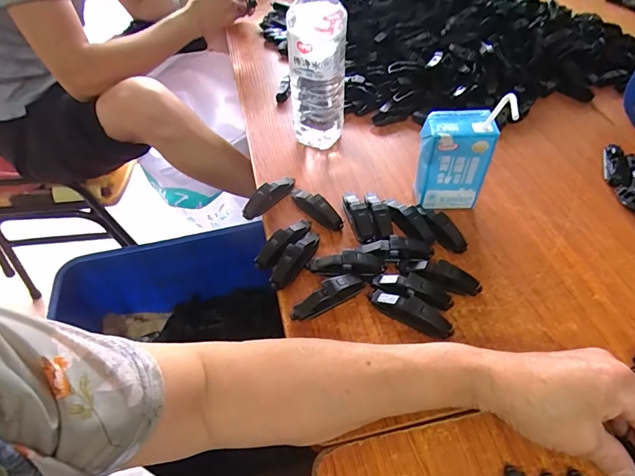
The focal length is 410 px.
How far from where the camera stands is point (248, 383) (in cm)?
29.7

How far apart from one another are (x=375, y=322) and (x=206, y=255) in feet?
1.947

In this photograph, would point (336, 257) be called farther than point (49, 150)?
No

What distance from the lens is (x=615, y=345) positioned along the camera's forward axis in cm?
37.2

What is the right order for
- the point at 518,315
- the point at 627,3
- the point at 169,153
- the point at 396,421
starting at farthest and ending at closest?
1. the point at 627,3
2. the point at 169,153
3. the point at 518,315
4. the point at 396,421

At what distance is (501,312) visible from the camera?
39.5 centimetres

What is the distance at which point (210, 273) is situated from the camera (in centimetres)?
96.0

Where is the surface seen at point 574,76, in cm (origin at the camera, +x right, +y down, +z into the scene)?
(40.5, -25.4, 65.2)

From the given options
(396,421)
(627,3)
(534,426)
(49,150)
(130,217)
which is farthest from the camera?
(130,217)

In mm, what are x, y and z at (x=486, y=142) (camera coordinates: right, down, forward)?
(169, -95, 413)

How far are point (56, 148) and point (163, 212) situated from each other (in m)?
0.522

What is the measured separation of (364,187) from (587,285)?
10.36 inches

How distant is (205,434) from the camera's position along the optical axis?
0.293 metres

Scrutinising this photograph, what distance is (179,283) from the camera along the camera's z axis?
3.129 ft

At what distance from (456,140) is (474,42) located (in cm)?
32.8

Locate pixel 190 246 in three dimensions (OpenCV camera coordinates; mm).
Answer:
(-266, 18, 864)

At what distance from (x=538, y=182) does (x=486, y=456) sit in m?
0.344

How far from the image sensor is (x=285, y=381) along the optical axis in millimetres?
300

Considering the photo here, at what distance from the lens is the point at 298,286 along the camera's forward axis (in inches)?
16.47

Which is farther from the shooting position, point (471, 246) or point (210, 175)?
point (210, 175)

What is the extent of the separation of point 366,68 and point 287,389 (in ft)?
1.690

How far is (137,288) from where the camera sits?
0.927 meters

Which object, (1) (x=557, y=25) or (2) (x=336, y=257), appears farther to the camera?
(1) (x=557, y=25)
